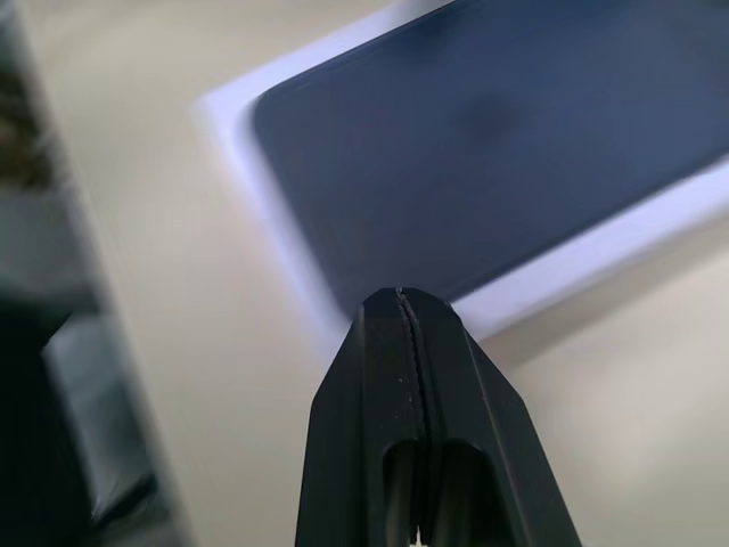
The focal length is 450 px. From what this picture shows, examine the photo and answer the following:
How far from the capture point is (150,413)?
0.415 feet

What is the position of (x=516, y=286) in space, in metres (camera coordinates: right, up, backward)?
(0.038, -0.003, -0.109)

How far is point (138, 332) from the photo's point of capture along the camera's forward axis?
5.29 inches

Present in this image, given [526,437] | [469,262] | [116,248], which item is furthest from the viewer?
[116,248]

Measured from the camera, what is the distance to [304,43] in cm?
14.9

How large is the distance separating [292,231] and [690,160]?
105 millimetres

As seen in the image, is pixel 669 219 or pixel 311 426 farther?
pixel 669 219

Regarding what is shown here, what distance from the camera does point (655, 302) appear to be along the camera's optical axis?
0.11 meters

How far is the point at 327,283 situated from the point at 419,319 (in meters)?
0.04

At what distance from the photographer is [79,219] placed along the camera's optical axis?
15.0cm

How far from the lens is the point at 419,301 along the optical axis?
0.08m

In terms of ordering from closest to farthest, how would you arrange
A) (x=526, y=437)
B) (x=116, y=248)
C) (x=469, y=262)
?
(x=526, y=437) → (x=469, y=262) → (x=116, y=248)

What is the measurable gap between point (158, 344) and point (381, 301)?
81 mm

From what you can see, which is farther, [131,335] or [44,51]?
[44,51]

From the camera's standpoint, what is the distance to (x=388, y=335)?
0.07 m

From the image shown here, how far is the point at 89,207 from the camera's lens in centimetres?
15.1

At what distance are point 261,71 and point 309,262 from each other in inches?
2.99

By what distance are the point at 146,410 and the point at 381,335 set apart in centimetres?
8.9

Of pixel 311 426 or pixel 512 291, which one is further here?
pixel 512 291

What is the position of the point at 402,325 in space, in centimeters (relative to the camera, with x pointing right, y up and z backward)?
(0.7, -0.9, -7.6)

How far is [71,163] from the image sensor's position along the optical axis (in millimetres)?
159

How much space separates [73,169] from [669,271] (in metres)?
0.19

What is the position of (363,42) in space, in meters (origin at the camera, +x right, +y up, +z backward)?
(0.002, 0.072, -0.139)
